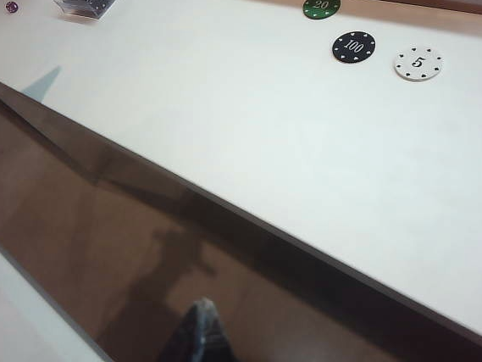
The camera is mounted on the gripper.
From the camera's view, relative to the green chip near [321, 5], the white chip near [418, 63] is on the right.
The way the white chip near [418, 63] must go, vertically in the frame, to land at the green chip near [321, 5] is up.
